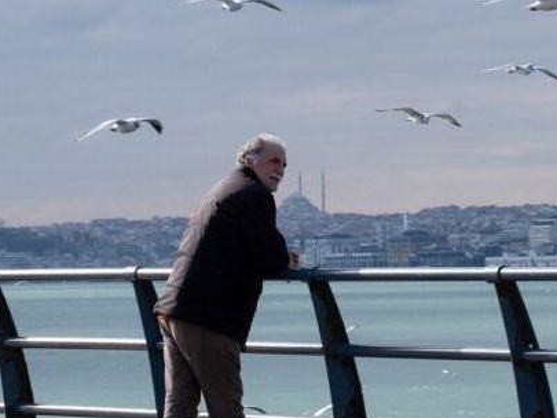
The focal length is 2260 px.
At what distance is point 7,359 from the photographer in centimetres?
1207

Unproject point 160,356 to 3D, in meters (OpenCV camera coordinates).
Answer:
(-0.59, 0.74, 11.29)

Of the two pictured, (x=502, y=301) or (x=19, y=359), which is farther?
(x=19, y=359)

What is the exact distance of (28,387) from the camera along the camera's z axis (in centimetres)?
1219

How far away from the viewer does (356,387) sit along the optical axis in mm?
10589

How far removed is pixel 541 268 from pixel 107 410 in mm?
2682

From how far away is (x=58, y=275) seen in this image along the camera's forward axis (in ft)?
37.9

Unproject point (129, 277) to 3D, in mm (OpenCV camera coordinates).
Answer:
(-730, 335, 11130)

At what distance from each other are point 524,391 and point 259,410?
256 cm

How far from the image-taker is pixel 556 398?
6491cm

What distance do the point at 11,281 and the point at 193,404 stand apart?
168 cm

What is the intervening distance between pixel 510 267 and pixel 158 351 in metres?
2.17

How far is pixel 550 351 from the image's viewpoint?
947cm

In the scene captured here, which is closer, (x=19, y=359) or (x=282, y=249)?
(x=282, y=249)

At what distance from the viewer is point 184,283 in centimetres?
1024

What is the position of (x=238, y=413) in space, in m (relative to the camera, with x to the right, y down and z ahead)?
(-0.18, 0.95, 10.46)

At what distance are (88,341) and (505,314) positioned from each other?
7.81 feet

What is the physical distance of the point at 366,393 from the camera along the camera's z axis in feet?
230

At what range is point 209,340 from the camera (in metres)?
10.3

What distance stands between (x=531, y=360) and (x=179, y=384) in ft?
5.77
